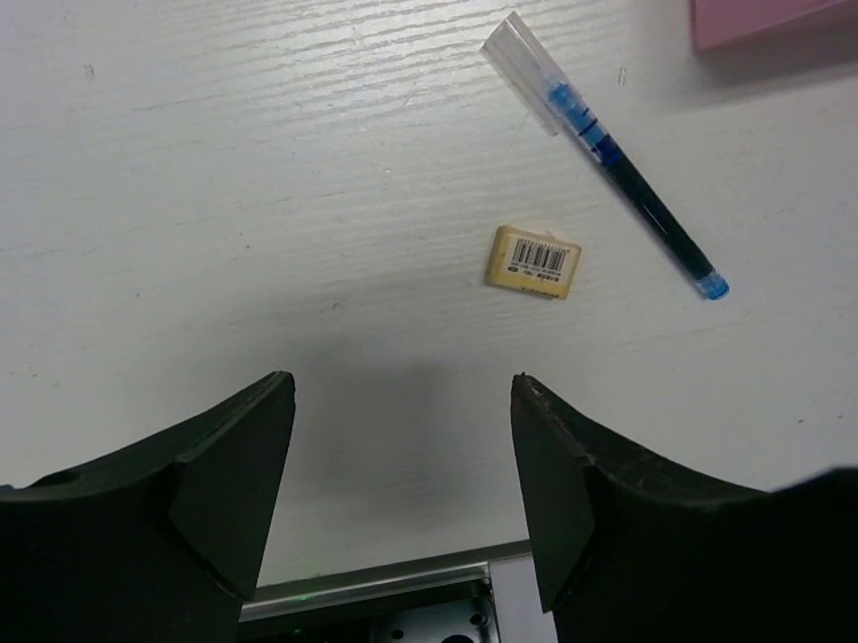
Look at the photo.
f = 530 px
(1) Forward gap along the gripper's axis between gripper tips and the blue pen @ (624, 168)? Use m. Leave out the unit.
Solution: 0.094
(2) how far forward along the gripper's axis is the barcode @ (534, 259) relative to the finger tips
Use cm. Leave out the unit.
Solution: 6.9
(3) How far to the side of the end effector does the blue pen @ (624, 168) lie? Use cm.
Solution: 8.4 to the right
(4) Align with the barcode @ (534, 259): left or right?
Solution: right
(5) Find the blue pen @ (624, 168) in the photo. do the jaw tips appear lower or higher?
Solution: lower
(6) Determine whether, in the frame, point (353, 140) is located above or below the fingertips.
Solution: above
